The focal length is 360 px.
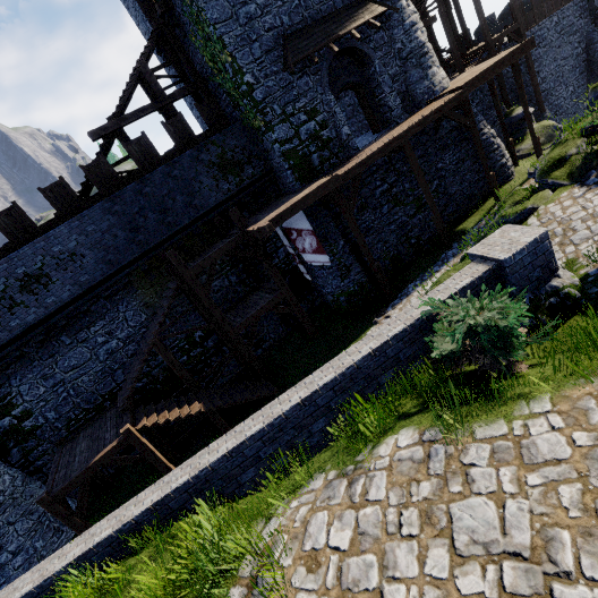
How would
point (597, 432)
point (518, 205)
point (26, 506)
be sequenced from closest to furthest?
1. point (597, 432)
2. point (518, 205)
3. point (26, 506)

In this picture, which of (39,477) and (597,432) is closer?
(597,432)

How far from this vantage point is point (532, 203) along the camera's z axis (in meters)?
11.4

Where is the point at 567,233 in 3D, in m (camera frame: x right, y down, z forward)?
(7.23, -1.74, 9.56)

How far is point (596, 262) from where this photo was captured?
789cm

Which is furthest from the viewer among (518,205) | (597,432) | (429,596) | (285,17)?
(285,17)

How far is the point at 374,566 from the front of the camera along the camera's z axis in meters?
3.29

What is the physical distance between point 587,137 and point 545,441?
13797 mm

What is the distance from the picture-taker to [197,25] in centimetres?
1545

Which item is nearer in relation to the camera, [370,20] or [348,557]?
[348,557]

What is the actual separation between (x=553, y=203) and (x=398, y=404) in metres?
9.59

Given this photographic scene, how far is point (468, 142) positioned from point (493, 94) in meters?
3.23

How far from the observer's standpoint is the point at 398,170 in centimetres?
1843

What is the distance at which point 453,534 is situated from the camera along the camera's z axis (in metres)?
3.15

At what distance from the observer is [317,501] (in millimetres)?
4320

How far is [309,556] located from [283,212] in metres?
11.9

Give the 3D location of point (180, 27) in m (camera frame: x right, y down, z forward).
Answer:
(-5.34, -12.30, 16.90)

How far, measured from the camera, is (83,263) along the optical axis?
15507mm

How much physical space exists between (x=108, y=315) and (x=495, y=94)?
2298 cm

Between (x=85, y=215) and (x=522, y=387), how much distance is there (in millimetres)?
16654

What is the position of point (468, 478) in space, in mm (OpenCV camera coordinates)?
(1674, 1772, 3487)

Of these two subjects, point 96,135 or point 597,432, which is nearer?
point 597,432

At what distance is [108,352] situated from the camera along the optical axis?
16.7 meters
